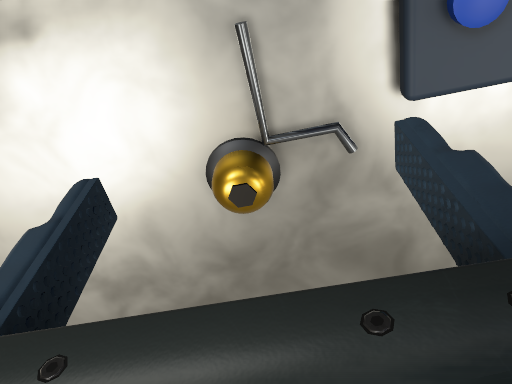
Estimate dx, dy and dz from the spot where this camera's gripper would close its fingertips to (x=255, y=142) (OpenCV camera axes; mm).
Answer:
(3, -28, 132)

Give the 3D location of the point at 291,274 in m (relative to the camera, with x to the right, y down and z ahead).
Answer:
(0.032, 0.074, 0.358)

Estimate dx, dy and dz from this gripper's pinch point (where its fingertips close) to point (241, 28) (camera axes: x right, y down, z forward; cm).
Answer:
(-0.5, -9.1, 8.8)

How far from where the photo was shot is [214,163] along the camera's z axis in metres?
0.290

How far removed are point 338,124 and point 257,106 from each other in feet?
0.189

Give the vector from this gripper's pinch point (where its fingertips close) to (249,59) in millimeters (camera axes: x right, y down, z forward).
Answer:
(-1, -75, 97)

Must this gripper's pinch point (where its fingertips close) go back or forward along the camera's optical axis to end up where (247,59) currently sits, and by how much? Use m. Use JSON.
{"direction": "forward", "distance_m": 0.097}

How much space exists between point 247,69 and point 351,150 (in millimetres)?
93

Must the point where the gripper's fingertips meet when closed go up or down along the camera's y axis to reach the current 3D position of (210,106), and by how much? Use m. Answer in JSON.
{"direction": "up", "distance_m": 0.051}

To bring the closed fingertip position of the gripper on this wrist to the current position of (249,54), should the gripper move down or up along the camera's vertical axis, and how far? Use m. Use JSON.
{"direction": "up", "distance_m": 0.078}

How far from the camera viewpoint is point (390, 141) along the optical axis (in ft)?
0.950

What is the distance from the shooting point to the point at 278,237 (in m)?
0.336

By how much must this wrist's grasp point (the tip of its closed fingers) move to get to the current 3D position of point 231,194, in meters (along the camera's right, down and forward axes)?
(-0.013, 0.009, 0.119)

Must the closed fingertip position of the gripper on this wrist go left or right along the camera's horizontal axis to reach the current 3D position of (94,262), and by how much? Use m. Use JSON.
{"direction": "left", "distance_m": 0.052}

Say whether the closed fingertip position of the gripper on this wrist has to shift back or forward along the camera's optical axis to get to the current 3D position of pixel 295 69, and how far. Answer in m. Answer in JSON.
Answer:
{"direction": "forward", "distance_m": 0.109}

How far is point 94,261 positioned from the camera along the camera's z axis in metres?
0.139

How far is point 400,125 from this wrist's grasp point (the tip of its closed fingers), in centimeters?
5.7

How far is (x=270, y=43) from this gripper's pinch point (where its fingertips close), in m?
0.133

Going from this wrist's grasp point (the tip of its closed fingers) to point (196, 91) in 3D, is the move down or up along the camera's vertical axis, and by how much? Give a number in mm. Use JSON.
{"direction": "up", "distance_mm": 60}
